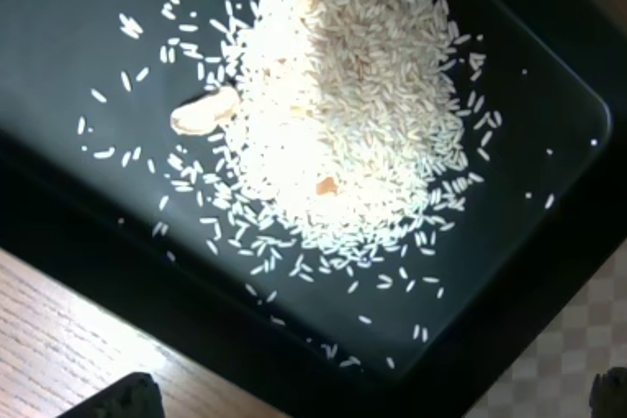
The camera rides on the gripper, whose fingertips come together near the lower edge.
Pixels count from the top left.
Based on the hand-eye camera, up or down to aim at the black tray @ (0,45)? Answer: Camera frame says up.
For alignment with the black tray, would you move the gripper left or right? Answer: Confirmed: left.
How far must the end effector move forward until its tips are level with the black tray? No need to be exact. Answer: Something like 0.13 metres.
